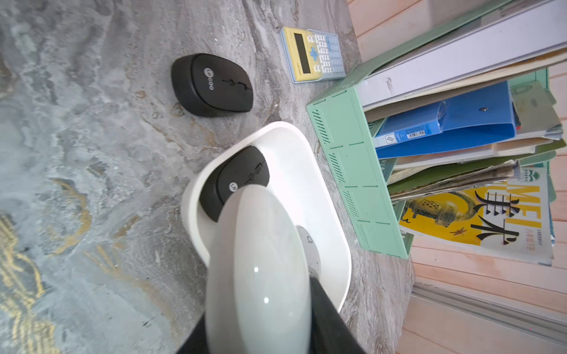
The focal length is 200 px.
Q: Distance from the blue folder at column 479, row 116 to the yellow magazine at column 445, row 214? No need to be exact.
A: 8 in.
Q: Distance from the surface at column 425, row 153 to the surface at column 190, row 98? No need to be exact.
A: 13 in.
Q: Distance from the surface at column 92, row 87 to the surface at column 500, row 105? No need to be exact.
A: 18 in.
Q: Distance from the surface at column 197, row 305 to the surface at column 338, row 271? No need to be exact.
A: 8 in.
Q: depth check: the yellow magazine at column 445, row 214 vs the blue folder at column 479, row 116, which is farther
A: The yellow magazine.
